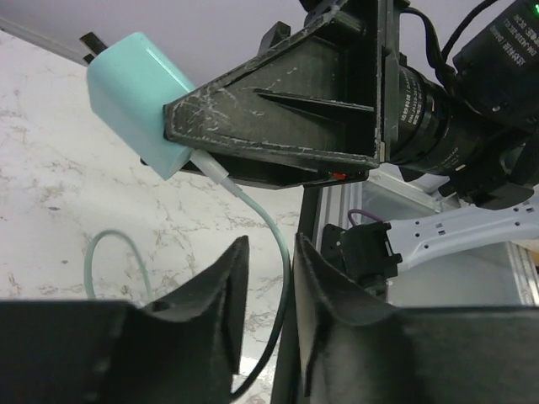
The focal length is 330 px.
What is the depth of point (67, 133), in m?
0.512
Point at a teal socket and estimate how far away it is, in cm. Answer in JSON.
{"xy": [131, 79], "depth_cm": 11.0}
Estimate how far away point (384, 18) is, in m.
0.141
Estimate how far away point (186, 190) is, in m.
0.543
